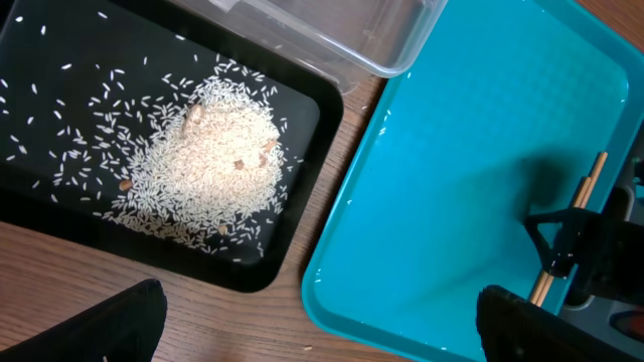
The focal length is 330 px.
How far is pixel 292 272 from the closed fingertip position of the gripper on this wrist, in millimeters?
228

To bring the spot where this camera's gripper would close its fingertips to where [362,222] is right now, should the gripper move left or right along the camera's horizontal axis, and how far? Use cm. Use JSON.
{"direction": "right", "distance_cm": 4.0}

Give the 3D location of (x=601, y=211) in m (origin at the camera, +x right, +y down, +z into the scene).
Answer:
(0.333, 0.035, 0.387)

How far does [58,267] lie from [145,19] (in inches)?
8.52

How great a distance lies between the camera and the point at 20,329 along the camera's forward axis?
0.266 m

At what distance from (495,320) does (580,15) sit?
41.3cm

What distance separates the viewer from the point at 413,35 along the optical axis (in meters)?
0.215

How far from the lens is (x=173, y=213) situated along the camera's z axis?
282 millimetres

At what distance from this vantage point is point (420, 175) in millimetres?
336

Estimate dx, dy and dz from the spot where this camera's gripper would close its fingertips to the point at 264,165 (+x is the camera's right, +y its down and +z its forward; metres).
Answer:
(-0.052, -0.049, 0.201)

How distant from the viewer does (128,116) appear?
0.266 metres

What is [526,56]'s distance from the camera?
354 mm

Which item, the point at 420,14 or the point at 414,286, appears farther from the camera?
the point at 414,286

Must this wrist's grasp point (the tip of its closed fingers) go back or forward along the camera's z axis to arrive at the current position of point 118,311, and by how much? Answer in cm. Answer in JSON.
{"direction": "back", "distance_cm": 2.1}

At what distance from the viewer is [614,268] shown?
0.269 meters

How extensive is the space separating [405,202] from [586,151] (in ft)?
0.791

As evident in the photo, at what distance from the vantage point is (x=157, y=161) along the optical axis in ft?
0.901

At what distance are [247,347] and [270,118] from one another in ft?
0.719

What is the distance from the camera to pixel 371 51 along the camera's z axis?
308 millimetres

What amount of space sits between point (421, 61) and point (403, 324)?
273 millimetres

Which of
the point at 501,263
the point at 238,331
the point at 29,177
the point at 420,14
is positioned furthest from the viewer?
the point at 501,263

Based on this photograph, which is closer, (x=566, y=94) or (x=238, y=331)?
(x=238, y=331)

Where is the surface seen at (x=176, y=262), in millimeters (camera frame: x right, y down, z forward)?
(-127, 70, 282)

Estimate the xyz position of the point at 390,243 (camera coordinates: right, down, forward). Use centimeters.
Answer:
(6.9, 6.3, 33.5)

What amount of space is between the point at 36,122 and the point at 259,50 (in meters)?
0.182

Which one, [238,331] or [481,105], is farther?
[481,105]

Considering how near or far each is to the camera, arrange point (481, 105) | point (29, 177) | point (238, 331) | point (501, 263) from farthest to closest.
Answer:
point (501, 263), point (481, 105), point (238, 331), point (29, 177)
